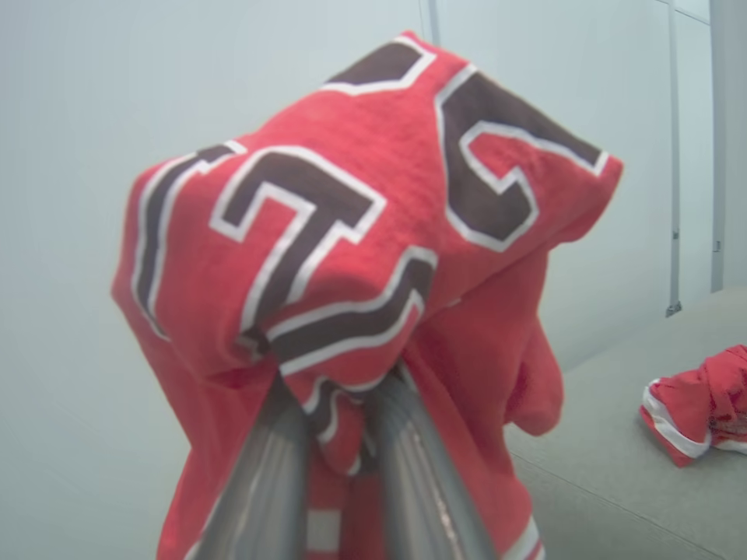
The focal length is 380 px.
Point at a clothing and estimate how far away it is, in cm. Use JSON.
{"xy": [733, 405], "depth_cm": 35.8}
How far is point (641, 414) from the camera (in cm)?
45.0
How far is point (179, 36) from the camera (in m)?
0.49
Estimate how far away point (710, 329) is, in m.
0.68
